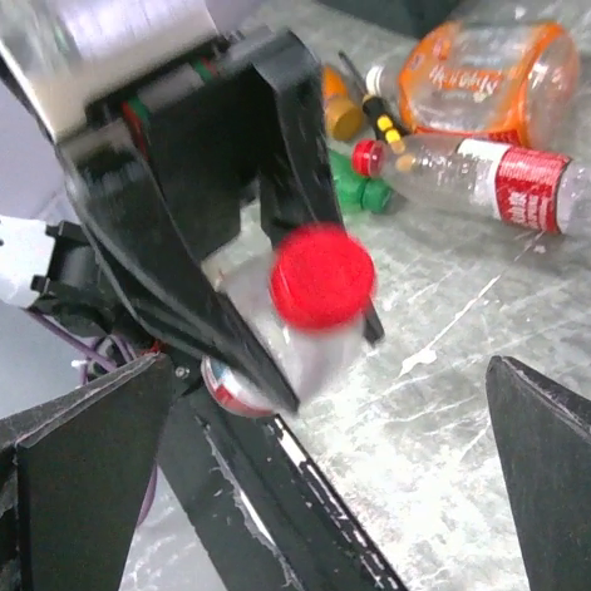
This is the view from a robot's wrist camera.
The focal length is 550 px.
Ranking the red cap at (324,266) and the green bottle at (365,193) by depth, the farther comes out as the green bottle.
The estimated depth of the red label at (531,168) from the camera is 389 millimetres.
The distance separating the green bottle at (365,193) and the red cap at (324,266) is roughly 336 millimetres.
